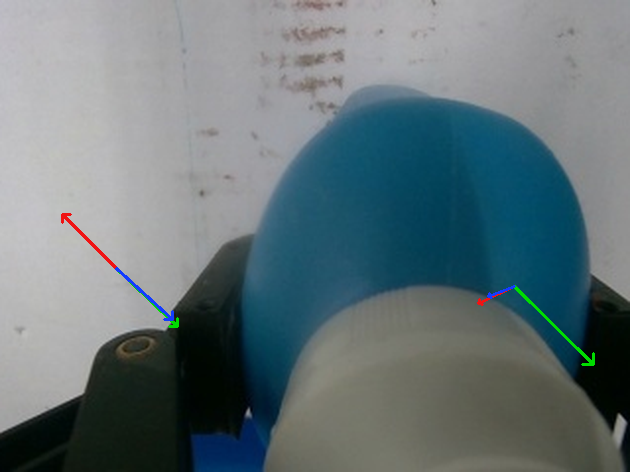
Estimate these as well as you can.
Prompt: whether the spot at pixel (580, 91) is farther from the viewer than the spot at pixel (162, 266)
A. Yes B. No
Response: B

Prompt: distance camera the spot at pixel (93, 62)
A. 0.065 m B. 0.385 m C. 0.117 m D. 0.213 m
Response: D

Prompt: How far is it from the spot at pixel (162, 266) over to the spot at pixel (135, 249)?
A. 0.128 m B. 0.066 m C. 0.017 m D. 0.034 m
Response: C

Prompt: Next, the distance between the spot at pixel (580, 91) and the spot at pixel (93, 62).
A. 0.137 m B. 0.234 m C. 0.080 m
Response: B

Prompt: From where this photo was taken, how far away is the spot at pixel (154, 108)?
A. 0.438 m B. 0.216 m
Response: B

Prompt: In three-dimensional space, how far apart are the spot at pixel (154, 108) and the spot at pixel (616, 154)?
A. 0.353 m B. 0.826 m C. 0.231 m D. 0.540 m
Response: C

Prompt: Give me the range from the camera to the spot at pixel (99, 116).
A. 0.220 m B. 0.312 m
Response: A

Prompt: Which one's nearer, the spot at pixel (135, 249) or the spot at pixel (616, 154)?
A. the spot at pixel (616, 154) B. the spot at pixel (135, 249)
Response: A

